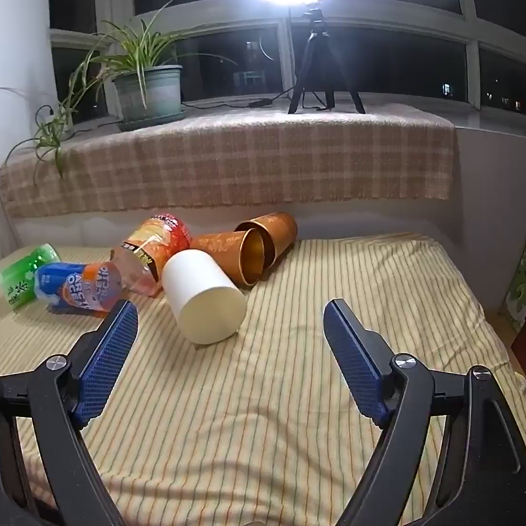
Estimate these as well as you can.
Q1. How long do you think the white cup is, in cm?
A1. 11.0 cm

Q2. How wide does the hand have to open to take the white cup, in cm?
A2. 6.6 cm

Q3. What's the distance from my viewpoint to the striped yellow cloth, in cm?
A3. 20.2 cm

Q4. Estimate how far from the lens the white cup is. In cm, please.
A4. 27.6 cm

